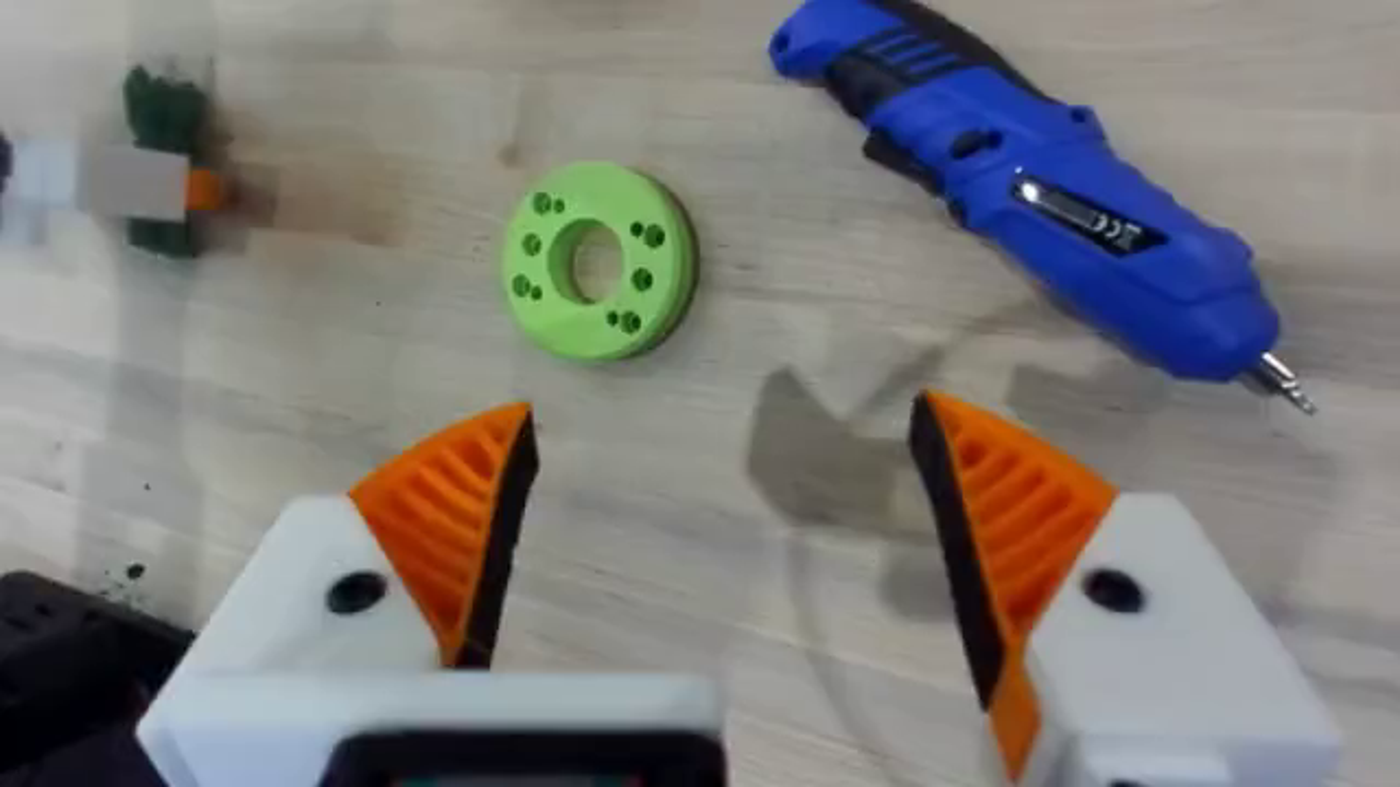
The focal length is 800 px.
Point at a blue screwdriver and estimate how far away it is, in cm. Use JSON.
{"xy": [1002, 149], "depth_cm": 27.6}
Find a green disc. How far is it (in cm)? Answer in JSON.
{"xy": [591, 195], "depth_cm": 35.2}
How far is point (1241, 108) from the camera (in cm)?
28.6
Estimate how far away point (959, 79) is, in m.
0.281
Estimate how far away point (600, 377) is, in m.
0.377
